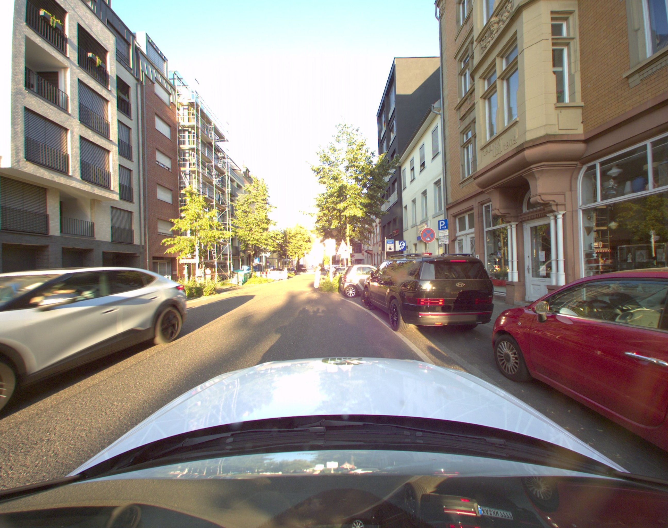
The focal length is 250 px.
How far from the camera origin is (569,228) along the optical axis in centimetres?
667

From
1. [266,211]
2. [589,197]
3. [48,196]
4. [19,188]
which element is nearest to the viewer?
[589,197]

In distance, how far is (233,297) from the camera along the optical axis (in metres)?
13.0

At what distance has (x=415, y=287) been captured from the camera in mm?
4805

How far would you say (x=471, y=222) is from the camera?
11.9 metres

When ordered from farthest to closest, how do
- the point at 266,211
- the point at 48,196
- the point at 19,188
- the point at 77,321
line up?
the point at 266,211, the point at 48,196, the point at 19,188, the point at 77,321

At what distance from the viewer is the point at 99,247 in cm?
1480

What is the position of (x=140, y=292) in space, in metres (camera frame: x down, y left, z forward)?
(0.54, 3.60, 4.53)

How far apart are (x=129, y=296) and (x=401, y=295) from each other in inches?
198

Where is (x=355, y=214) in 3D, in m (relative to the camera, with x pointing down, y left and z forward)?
(-2.92, -1.03, 15.38)

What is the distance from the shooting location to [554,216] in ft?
22.6

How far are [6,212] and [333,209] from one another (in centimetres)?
1534

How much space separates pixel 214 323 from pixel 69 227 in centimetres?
1483

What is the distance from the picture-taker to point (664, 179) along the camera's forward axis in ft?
16.5

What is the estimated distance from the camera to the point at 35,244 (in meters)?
11.5

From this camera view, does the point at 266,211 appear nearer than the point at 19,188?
No

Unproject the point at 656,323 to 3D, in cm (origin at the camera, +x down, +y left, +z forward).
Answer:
(66, -348, 273)

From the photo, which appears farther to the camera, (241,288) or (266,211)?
(266,211)

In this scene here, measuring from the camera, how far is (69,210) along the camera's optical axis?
47.5 feet

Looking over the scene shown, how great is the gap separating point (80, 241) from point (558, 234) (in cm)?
2116

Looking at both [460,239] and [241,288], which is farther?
[241,288]

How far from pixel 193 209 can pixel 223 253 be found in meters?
16.8

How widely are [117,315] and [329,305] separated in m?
6.18
